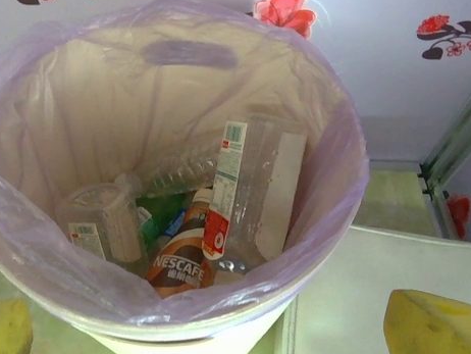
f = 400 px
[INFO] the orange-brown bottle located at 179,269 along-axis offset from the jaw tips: 20.3 cm.
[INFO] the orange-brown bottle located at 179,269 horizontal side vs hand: Left.
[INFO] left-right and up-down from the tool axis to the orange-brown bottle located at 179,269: 1.9 cm to the left, then 15.9 cm down.
